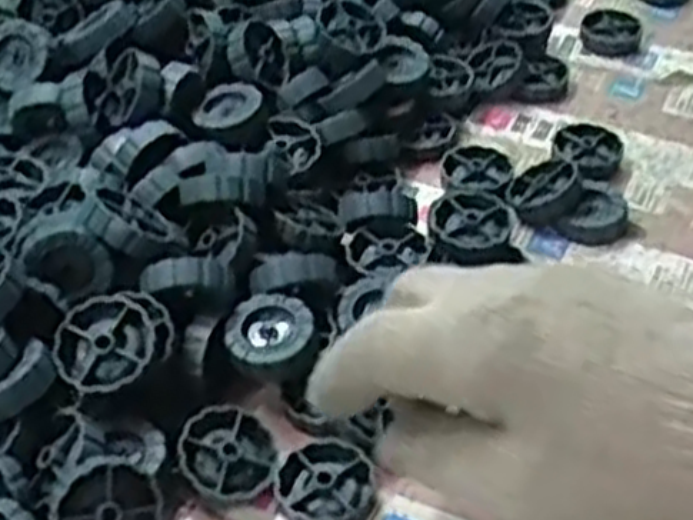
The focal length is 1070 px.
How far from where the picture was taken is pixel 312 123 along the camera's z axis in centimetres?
56.8

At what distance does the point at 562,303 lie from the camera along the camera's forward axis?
1.141ft

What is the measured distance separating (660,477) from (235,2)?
1.307 ft

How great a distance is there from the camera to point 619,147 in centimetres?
58.3

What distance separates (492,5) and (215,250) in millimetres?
264

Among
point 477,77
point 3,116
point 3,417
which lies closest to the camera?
point 3,417

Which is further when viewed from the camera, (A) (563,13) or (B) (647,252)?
(A) (563,13)

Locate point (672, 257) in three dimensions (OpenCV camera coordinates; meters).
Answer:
(0.162, -0.001, 0.527)

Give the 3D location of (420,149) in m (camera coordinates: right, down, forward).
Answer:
(0.041, -0.060, 0.584)

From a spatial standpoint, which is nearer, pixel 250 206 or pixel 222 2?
pixel 250 206

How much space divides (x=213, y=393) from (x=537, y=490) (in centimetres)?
16.5

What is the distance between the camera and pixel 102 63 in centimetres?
56.2

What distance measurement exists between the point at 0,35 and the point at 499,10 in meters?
0.286

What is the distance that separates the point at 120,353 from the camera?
43.5 centimetres

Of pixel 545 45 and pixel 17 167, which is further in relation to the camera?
pixel 545 45

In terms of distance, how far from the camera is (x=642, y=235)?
0.546 m

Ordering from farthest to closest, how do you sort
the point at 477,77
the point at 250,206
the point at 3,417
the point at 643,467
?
the point at 477,77
the point at 250,206
the point at 3,417
the point at 643,467

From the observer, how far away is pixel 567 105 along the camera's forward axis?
621 mm

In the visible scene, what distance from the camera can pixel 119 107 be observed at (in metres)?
0.550

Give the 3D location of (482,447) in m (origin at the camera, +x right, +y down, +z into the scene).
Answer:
(0.045, 0.062, 0.352)

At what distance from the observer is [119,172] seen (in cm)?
52.0

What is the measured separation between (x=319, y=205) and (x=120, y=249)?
0.396 feet

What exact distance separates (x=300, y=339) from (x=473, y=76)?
9.11 inches
